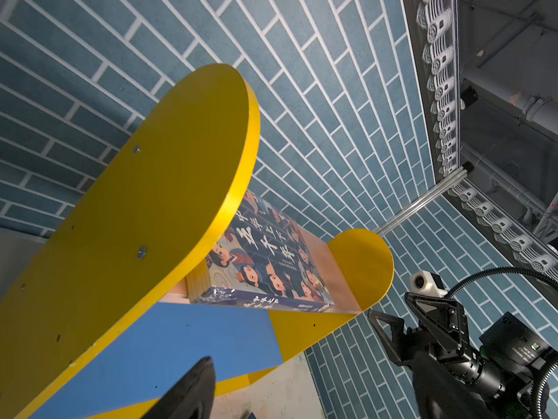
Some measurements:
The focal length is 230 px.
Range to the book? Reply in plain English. Seen from the camera, the book lies at a depth of 24.7 cm.
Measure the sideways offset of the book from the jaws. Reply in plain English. Laterally, the book lies away from the gripper tips by 5.5 cm left.
